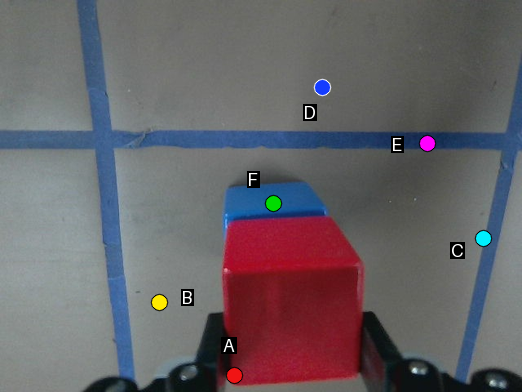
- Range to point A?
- That's 10.9 centimeters.
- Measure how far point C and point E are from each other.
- The distance is about 7.8 centimeters.
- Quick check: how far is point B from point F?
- About 10.8 centimeters, straight-line.
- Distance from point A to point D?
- Roughly 15.4 centimeters in a straight line.
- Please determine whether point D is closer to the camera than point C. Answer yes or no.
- Yes
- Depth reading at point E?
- 22.2 centimeters or so.
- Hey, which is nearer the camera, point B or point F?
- Going with point F.
